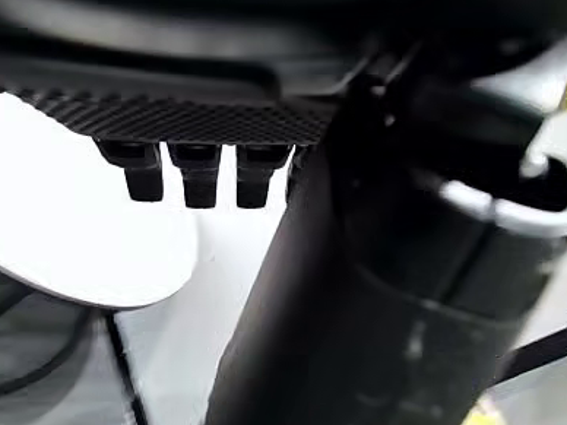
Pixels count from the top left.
Is the gap between the camera and the spot at pixel (345, 286) smaller than 31 mm?
Answer: No
For this image, determine the depth of the spot at pixel (247, 419). (Unit: mm)
Answer: Judging by eye, the spot at pixel (247, 419) is 73 mm from the camera.
Measure the spot at pixel (294, 303) to the spot at pixel (247, 419), straight line. (Unit: mm)
Answer: The segment joining the spot at pixel (294, 303) and the spot at pixel (247, 419) has a length of 26 mm.
What distance is there between the spot at pixel (295, 418) and the spot at pixel (297, 108)? (Unit: mm)
Answer: The distance separating the spot at pixel (295, 418) and the spot at pixel (297, 108) is roughly 48 mm.
How far does the spot at pixel (295, 418) lie from the point of view of this shot? (Unit: mm)
Answer: The distance from the camera to the spot at pixel (295, 418) is 68 mm.
